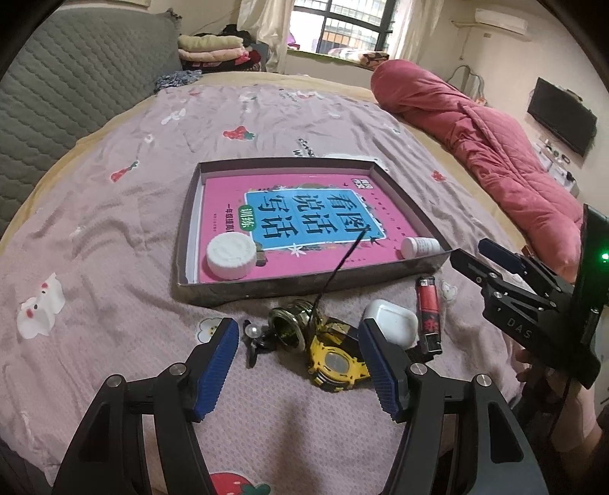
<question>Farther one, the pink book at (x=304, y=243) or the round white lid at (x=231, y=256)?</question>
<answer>Probably the pink book.</answer>
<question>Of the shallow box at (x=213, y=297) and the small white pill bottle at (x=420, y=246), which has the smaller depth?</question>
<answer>The shallow box, it seems.</answer>
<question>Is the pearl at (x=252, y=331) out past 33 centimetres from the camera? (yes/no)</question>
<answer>No.</answer>
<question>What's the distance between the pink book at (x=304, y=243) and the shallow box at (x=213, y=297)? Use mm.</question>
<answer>Just about 119 millimetres.</answer>
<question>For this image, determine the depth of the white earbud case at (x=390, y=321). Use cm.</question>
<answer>The depth is 21.1 centimetres.</answer>
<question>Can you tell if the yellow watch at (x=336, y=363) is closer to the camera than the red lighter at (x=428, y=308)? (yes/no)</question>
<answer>Yes.</answer>
